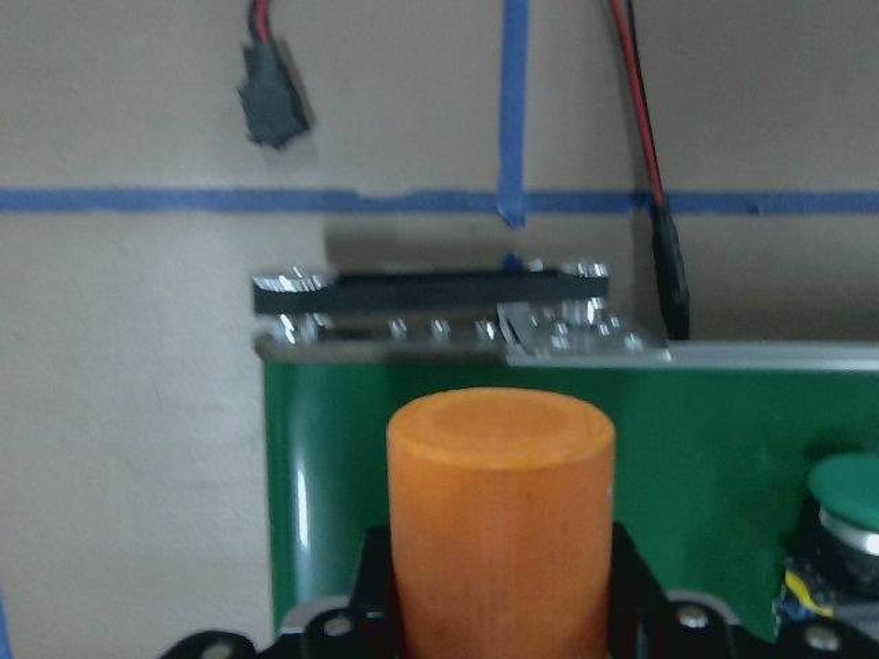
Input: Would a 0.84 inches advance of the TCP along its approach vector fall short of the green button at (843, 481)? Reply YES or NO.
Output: YES
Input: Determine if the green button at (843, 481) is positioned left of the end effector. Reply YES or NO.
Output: NO
